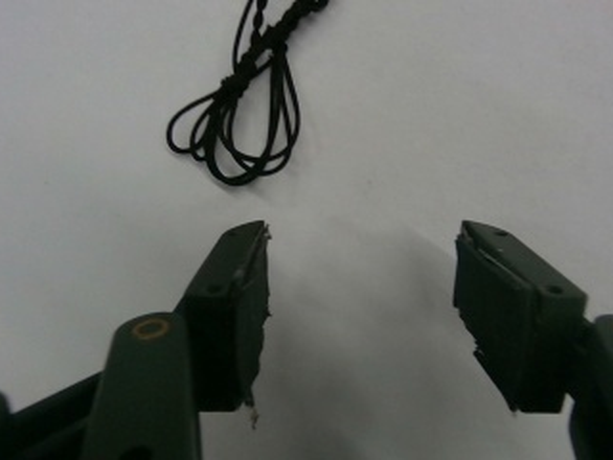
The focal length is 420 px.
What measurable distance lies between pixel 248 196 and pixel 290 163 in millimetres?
16

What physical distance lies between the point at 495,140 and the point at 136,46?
0.381 feet

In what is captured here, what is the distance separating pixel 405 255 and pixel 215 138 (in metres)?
0.067

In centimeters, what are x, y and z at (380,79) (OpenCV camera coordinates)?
(2.3, -4.7, 12.8)

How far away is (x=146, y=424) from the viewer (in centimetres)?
4.9

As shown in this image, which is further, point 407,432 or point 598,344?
point 407,432

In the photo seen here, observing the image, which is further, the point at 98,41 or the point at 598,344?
the point at 98,41

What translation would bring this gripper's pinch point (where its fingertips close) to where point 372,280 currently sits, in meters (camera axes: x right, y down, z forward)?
(0.005, 0.009, 0.012)

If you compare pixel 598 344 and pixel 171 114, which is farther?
pixel 171 114

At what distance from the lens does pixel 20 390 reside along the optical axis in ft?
0.420

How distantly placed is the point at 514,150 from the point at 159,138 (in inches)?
4.30

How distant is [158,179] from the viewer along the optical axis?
131 mm

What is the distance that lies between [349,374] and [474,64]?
103mm

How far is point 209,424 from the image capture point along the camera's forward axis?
124 mm

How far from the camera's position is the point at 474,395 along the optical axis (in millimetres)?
120

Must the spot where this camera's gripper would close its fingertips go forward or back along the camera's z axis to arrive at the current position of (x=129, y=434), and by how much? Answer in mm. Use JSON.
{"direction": "back", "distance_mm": 64}

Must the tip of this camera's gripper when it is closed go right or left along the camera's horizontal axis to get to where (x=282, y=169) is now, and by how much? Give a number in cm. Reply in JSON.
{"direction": "left", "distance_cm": 2.2}

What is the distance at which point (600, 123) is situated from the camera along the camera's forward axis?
123 millimetres

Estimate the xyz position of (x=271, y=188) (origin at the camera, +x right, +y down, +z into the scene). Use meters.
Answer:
(-0.011, -0.013, 0.128)

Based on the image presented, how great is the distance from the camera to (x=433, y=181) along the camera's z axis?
125mm

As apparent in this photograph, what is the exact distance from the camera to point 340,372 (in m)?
0.123

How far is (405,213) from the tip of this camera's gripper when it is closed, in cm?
2.3

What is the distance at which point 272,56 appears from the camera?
130 mm

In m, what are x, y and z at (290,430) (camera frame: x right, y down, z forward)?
(-0.005, 0.059, 0.123)

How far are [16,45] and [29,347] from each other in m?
0.095
